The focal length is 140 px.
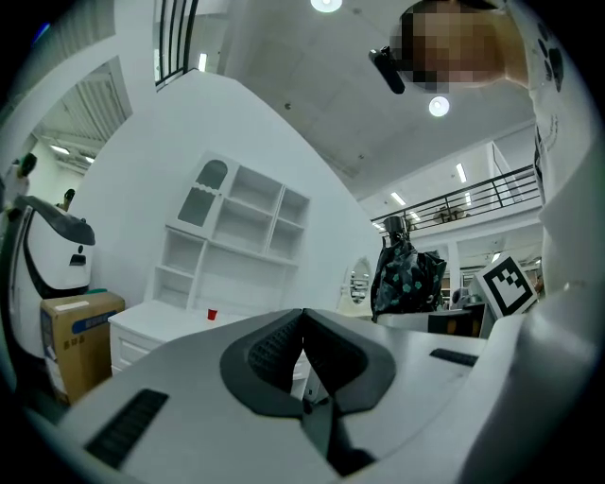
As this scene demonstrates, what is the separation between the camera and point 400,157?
14.172 feet

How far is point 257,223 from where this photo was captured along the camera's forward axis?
1326mm

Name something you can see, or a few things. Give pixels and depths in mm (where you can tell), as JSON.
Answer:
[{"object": "small red cup", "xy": [213, 315], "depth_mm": 836}, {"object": "umbrella", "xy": [406, 279], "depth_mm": 145}, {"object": "desk", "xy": [160, 325]}]

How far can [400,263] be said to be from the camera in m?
0.164

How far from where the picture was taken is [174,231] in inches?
30.32

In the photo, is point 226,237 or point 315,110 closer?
point 226,237

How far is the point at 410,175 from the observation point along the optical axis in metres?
4.387

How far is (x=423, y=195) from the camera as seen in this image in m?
5.042

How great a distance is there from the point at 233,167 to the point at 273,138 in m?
0.876

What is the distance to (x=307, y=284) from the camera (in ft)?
4.838

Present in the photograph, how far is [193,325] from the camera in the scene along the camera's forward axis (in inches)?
25.69

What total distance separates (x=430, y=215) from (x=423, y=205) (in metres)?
0.451

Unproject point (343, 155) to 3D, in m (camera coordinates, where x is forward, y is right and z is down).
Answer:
(4.918, 1.581, -3.308)

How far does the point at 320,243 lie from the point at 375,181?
205.51 inches

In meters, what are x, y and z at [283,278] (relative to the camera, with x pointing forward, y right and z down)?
(1.373, -0.191, 0.367)

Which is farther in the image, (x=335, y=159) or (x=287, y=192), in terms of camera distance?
(x=335, y=159)

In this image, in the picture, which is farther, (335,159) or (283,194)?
(335,159)

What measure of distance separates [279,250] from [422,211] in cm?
499.1
